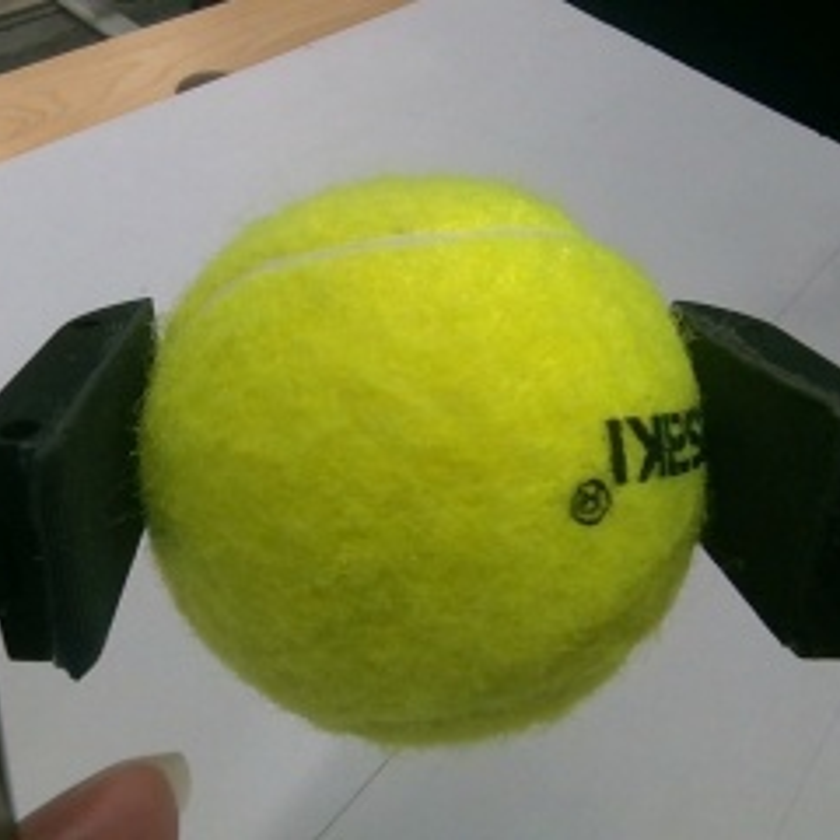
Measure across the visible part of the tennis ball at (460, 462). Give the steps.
True size ≈ 6.5 cm
Opposite edges: (141, 462), (701, 462)
Size in pixels = 701 − 141 = 560 px
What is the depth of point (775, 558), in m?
0.085
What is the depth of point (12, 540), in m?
0.077
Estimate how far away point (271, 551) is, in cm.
8.0
